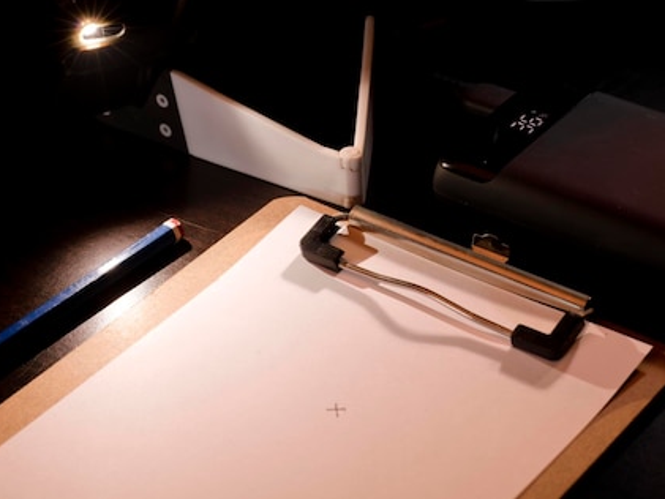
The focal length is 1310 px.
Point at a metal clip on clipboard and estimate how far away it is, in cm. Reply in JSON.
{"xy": [458, 258], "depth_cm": 50.4}
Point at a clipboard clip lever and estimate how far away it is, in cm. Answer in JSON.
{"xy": [518, 335], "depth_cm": 46.7}
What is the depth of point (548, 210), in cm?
53.6
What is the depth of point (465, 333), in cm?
47.8
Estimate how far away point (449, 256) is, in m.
0.504
